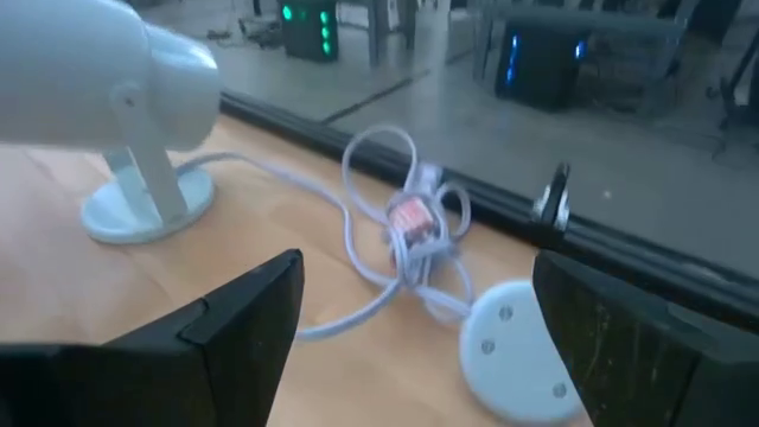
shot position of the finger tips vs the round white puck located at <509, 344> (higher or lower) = higher
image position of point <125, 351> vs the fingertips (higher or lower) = lower
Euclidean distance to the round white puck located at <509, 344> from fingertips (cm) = 12
